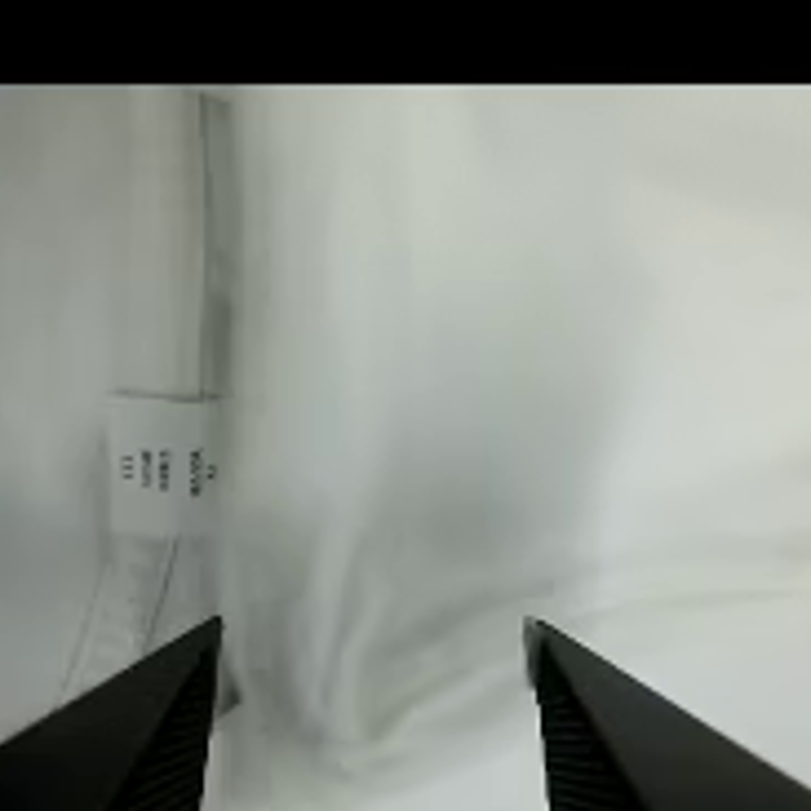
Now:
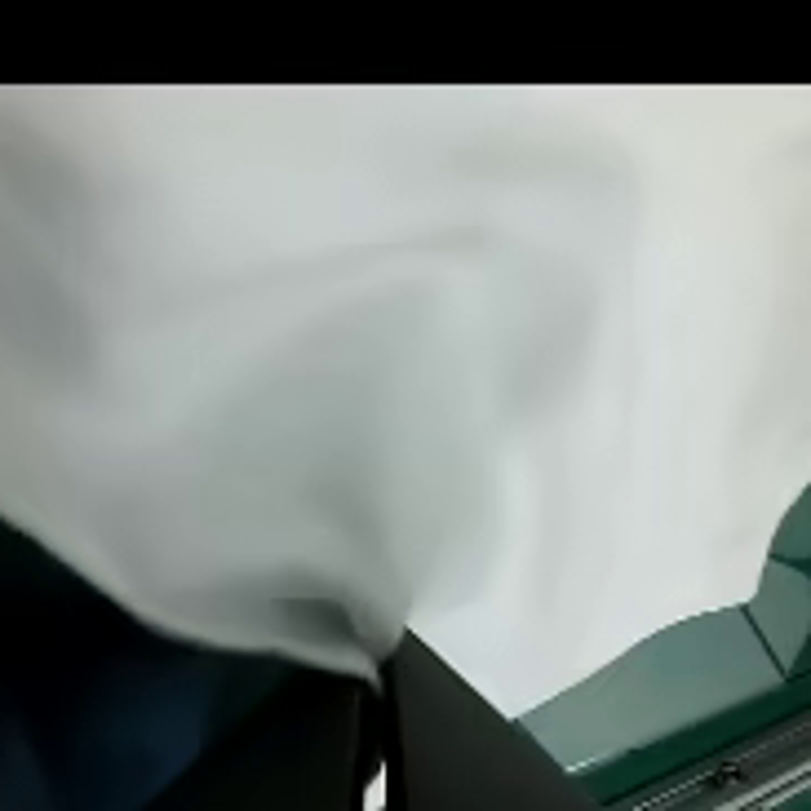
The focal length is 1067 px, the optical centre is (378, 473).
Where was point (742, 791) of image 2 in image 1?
out of view
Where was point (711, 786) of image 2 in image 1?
out of view
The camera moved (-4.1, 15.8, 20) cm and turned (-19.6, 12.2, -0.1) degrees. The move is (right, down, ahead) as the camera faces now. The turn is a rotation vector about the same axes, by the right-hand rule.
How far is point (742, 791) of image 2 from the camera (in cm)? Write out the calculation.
Match in image 1: out of view, so can't triangulate
Depth: about 38.7 cm
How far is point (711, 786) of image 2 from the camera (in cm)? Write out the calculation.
Match in image 1: out of view, so can't triangulate
Depth: about 37.8 cm
